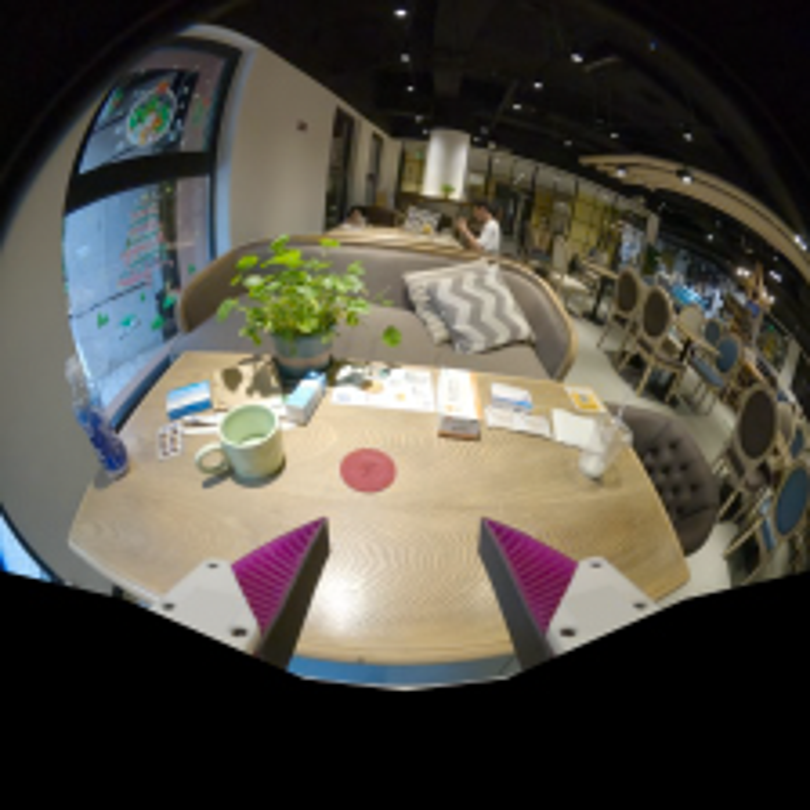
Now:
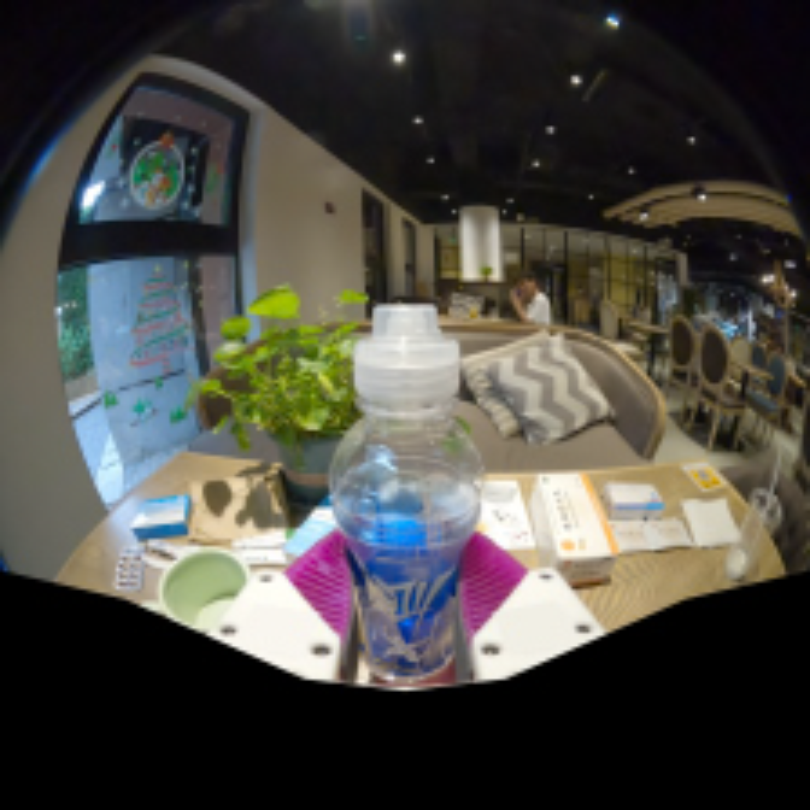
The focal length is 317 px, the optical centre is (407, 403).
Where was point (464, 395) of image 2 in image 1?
[406, 305]
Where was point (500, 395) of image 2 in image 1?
[436, 309]
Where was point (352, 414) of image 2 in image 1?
[330, 322]
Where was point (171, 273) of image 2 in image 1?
[155, 199]
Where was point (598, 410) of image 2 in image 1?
[519, 333]
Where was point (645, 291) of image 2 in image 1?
[608, 236]
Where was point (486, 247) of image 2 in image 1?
[451, 168]
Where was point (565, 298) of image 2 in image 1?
[525, 224]
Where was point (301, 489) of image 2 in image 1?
[290, 370]
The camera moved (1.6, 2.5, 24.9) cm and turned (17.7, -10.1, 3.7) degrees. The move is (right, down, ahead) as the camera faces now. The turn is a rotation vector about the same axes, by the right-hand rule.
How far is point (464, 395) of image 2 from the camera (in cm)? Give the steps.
In image 1: (406, 305)
Lens distortion: small
Corrected for the turn = (406, 305) rotated by (-17.7, 10.1, -3.7) degrees = (459, 404)
Parallax in y = 404 − 395 = 9 px, too small to triangulate
Estimated depth ≈ 135.4 cm
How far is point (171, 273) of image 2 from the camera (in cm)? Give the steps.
In image 1: (155, 199)
Lens distortion: too large to triangulate
Estimated depth ≈ 103.0 cm
